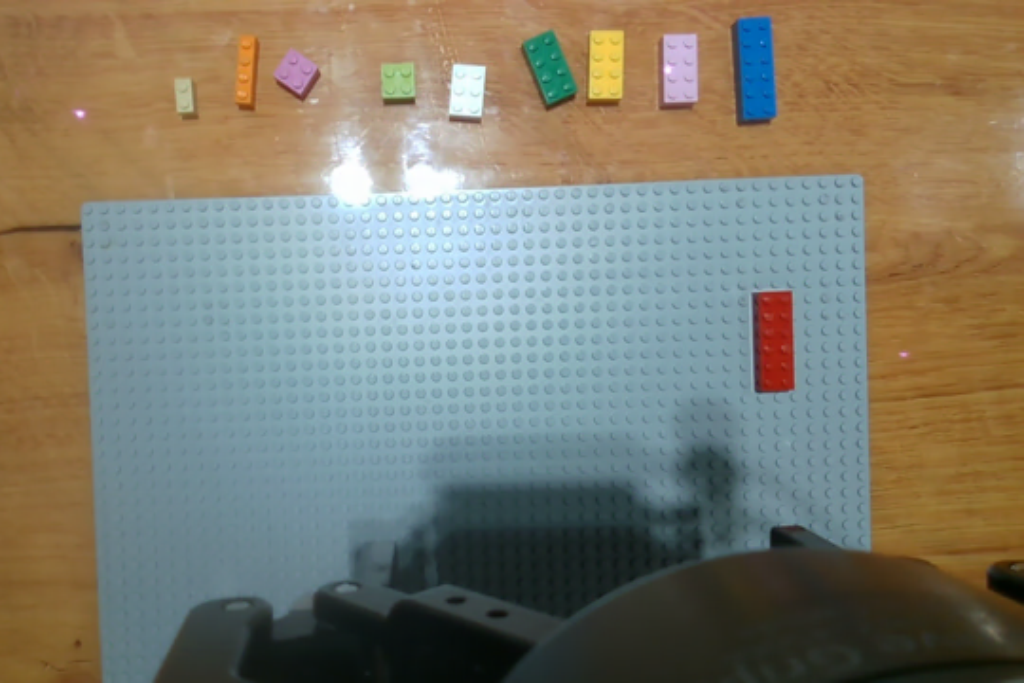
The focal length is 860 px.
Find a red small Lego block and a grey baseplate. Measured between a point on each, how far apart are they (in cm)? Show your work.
Red small Lego block: pixel (772, 302), depth ≈ 41.4 cm
Grey baseplate: pixel (423, 380), depth ≈ 42.4 cm
Offset in the image plane ≈ 17.2 cm
Depth offset = 42.4 − 41.4 = 1.0 cm
Total distance = √(offset in the image plane² + depth offset²) = √(17.2² + 1.0²) = 17.2 cm
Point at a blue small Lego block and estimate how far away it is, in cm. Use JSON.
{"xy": [751, 29], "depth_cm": 41.0}
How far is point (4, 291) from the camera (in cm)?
42.6
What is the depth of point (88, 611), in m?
0.43
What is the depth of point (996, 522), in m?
0.43
